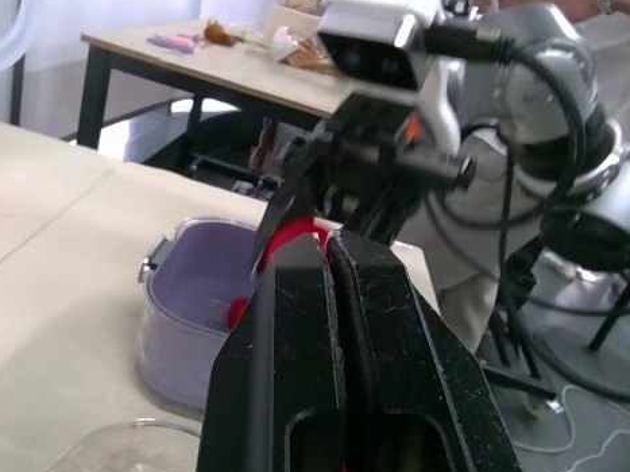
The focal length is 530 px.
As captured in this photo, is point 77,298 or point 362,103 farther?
point 77,298

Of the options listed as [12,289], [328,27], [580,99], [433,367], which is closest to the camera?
[433,367]

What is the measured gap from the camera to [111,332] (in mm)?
380

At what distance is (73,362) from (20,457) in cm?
7.8

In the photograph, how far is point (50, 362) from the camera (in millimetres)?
340

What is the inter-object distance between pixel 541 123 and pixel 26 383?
0.356 metres

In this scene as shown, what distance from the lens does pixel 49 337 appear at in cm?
35.8

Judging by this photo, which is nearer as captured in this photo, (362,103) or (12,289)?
(362,103)

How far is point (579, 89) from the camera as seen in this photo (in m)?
0.304

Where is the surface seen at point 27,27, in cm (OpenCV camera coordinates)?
(-24.7, -17.9, 42.9)

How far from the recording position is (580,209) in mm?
358

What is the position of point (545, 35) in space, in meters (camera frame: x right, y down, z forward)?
(0.127, -0.111, 0.296)

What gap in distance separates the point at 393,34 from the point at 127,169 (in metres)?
0.513

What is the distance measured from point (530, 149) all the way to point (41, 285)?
371 mm

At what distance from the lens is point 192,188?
65.4cm

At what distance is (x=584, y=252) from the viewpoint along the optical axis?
36.2 cm

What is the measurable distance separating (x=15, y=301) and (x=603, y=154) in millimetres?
417

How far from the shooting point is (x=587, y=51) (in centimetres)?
30.5

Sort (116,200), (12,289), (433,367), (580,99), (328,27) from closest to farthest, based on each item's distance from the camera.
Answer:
(433,367)
(328,27)
(580,99)
(12,289)
(116,200)

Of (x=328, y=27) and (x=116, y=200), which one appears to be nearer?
(x=328, y=27)

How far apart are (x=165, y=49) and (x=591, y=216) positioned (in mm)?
1167

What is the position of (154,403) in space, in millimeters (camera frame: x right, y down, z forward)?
(-102, 106, 334)

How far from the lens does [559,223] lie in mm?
364
